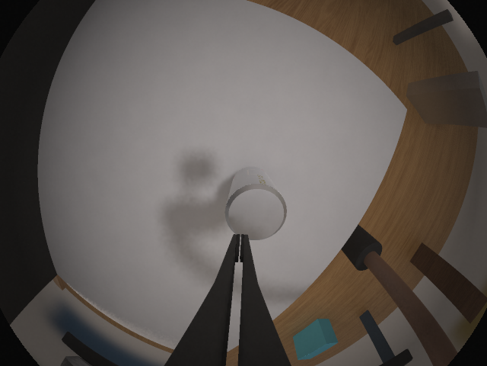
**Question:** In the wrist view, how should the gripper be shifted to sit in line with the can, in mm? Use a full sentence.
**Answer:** Aiming the tool tip at the can without moving forward requires 13mm right and 4mm up.

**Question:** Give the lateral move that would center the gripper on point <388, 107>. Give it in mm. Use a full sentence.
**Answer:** Measured left/right from the fingertips, point <388, 107> sits 312mm right.

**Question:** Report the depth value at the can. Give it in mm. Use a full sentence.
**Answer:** The camera's distance to the can comes out to 170mm.

